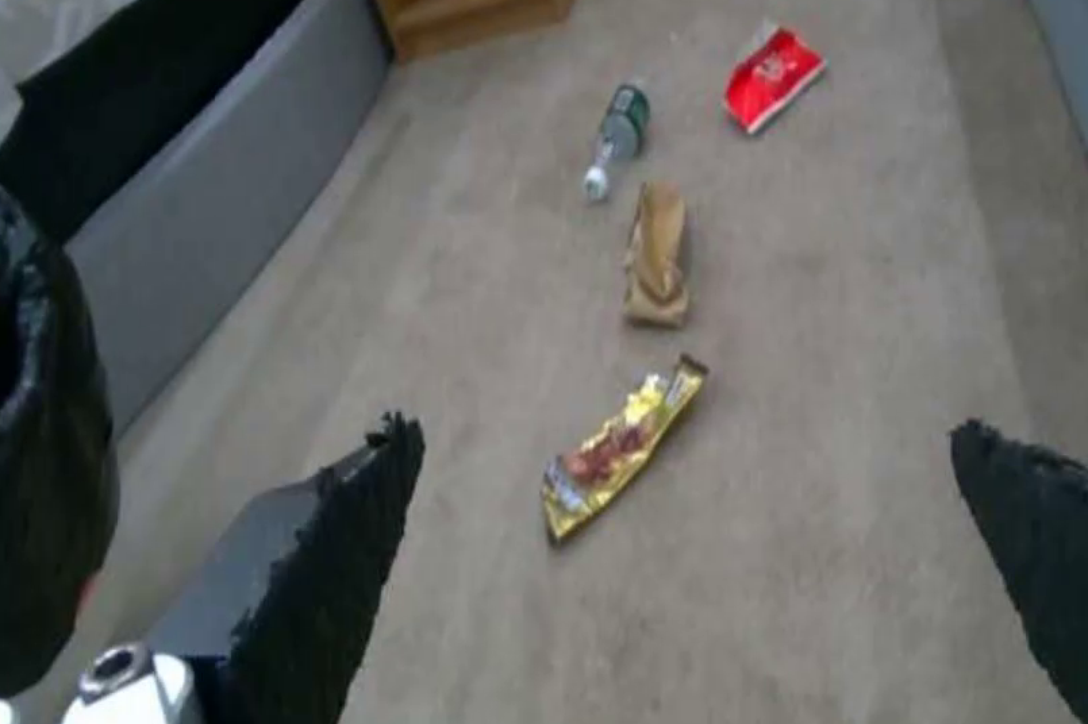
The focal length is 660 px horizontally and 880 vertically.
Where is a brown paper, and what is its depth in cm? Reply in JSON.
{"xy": [657, 297], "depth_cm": 73.5}
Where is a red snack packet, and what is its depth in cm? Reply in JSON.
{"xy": [779, 68], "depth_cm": 93.1}
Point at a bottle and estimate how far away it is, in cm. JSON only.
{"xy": [621, 138], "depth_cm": 93.2}
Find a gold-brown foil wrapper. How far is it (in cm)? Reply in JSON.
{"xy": [584, 480], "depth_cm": 64.1}
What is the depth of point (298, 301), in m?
1.000
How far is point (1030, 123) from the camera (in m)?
0.766
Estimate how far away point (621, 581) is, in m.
0.584
